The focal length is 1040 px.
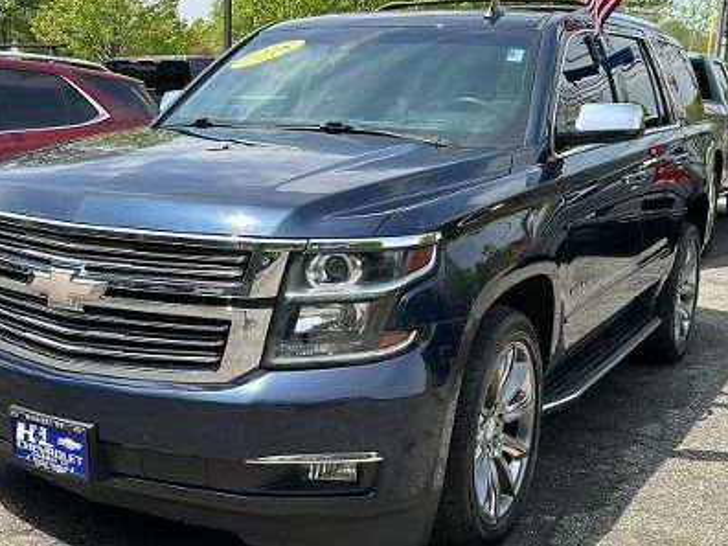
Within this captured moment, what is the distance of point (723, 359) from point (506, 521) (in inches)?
130

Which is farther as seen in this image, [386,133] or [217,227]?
[386,133]

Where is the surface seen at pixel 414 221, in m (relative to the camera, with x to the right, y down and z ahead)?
(0.15, -0.16, 3.16)

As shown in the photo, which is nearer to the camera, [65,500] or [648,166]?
[65,500]

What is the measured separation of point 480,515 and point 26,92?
5.42m

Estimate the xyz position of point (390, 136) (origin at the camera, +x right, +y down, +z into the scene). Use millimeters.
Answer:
(105, -540, 4130)

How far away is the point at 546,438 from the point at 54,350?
8.56 feet

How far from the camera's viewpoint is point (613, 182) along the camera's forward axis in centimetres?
476

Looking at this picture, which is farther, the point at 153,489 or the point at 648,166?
the point at 648,166

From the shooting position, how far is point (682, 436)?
16.8 feet

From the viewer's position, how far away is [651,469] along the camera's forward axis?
4.64m

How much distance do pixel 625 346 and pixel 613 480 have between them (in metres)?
0.92

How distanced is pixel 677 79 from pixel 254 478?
184 inches

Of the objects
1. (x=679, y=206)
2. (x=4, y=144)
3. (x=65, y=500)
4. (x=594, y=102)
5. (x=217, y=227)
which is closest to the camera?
(x=217, y=227)

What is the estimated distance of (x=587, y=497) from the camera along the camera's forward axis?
14.1 ft

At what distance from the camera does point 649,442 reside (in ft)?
16.4

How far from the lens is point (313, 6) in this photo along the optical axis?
2820 centimetres

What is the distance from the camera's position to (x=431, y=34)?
468 centimetres

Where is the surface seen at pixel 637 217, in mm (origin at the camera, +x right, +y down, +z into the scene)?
(1343, -271, 5178)

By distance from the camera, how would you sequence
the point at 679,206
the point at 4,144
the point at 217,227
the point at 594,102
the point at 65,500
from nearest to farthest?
the point at 217,227 < the point at 65,500 < the point at 594,102 < the point at 679,206 < the point at 4,144

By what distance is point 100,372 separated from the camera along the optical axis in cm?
314

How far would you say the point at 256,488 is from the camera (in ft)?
9.89

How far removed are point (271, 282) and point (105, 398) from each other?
617mm
